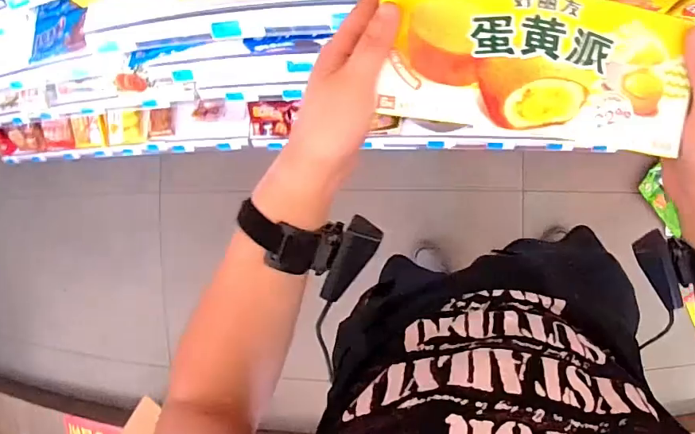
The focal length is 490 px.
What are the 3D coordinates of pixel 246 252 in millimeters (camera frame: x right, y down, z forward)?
(-78, 27, 368)

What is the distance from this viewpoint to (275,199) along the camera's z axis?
35.6 centimetres

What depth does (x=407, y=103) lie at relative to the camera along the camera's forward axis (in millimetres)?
339

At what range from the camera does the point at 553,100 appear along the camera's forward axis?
0.309 m

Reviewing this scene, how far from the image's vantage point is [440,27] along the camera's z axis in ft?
1.036

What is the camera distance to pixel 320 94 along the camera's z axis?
33.7cm

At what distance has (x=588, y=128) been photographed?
1.009ft

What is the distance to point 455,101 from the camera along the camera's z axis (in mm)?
327

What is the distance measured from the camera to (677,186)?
0.312m

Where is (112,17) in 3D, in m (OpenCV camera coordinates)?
(-0.376, -0.291, 0.639)

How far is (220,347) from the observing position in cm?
36.0
